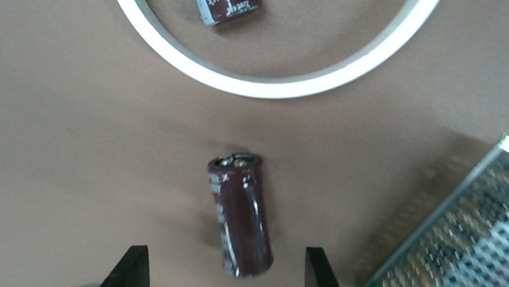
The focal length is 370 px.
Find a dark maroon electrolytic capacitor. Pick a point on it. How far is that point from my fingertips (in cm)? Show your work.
Where the fingertips would meet: at (225, 275), depth ≈ 16.4 cm
Dark maroon electrolytic capacitor: at (236, 175), depth ≈ 18.7 cm
Ahead = object depth - fingertip depth = 18.7 - 16.4 = 2.3 cm
Right of the fingertips ≈ 0.4 cm
Down from the fingertips ≈ -4.2 cm
Straight-line distance = √(ahead² + right² + down²) = √(2.3² + 0.4² + (-4.2)²) = 4.8 cm
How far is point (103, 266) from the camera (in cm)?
22.9
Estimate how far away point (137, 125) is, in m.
0.21
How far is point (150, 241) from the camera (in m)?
0.22
